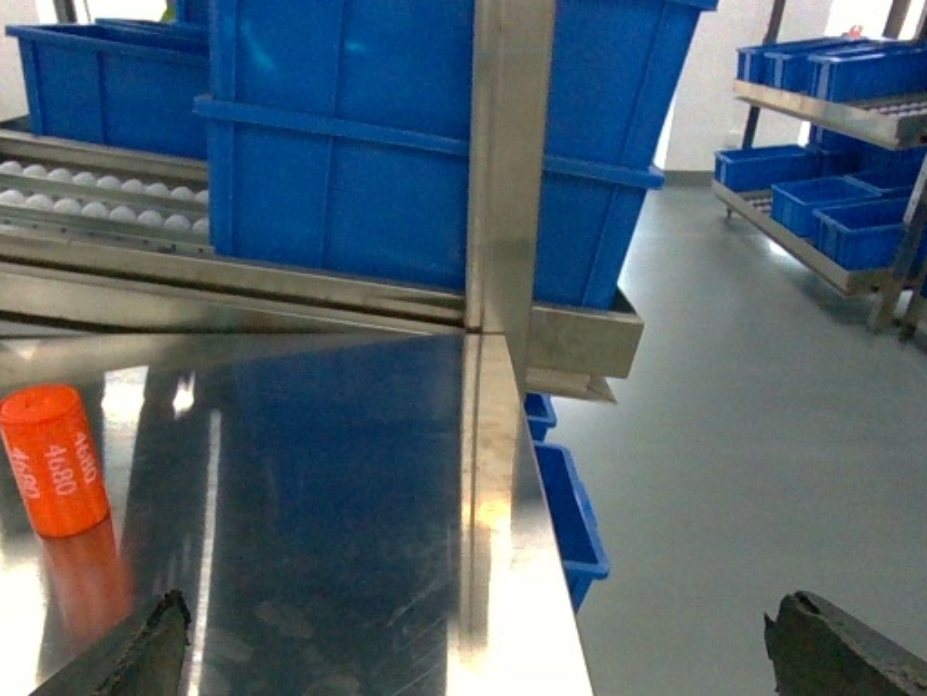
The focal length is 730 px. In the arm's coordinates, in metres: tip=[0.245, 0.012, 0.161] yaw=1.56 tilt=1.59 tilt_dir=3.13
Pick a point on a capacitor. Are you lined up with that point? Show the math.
Capacitor: at (53, 461)
Where the gripper would land if lowered straight down: below the picture
Error right in the picture ≈ -0.218 m
Error up in the picture ≈ 0.284 m
Picture right, in the arm's axes = (cos(yaw), sin(yaw)) = (cos(1.56), sin(1.56)) = (0.011, 1.000)
Picture up, in the arm's axes = (-sin(yaw), cos(yaw)) = (-1.000, 0.011)
Move = error right * picture right + error up * picture up = -0.218 * (0.011, 1.000) + 0.284 * (-1.000, 0.011) = (-0.286, -0.215) m
New position = tip + move = (0.245, 0.012) + (-0.286, -0.215) = (-0.041, -0.203) m
Distance to move = sqrt((-0.286)^2 + (-0.215)^2) = 0.358 m
Lined up (within 0.02 m)? 0.358 >= 0.02, so no
